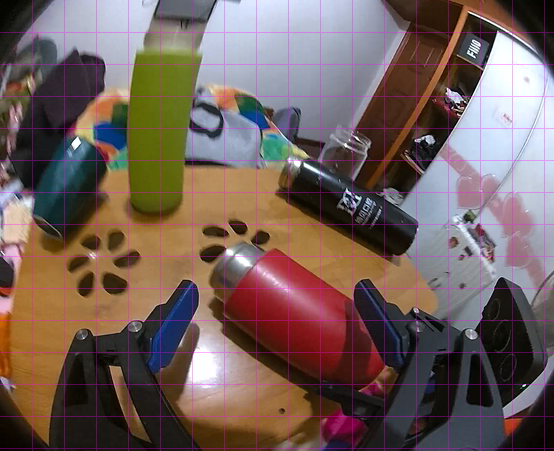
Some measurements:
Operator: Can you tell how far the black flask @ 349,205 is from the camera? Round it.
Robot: 26 cm
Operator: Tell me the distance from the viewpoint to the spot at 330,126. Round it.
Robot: 223 cm
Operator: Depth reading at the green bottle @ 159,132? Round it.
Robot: 15 cm
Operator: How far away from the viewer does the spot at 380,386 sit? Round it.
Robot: 14 cm
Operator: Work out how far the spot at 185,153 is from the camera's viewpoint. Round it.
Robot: 19 cm
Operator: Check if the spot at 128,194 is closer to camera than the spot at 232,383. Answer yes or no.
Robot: no
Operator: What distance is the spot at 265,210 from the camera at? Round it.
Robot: 27 cm
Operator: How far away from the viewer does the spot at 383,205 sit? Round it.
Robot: 26 cm
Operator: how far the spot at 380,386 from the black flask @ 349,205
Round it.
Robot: 22 cm
